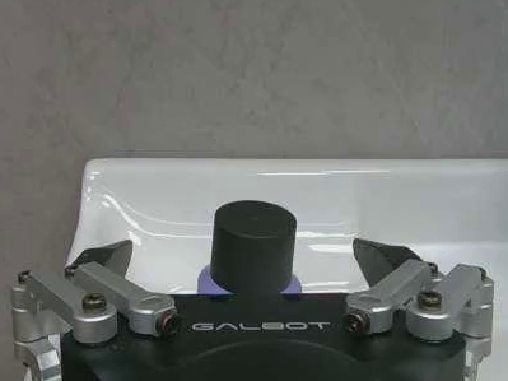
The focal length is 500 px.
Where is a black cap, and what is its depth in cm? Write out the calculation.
Location: (255, 241)
Edge pixels: (211, 244), (293, 250)
Size in the image = √((293 - 211)² + (250 - 244)²) = 82 px
Actual size ≈ 3.3 cm
Distance = focal length × actual size / size in the image = 500 × 3.3 / 82 = 20.1 cm
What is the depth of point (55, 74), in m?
0.38
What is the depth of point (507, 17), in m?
0.39
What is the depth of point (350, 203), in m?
0.40
